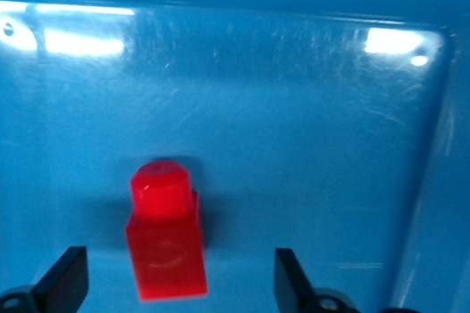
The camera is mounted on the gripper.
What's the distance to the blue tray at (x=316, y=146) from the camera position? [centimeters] It's 16.9 cm away.
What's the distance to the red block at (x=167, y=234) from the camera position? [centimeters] It's 14.8 cm away.
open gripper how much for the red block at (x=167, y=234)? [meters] The red block at (x=167, y=234): about 0.033 m.
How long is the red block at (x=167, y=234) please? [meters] close to 0.062 m
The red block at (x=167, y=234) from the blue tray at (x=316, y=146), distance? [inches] I'd say 3.2 in.
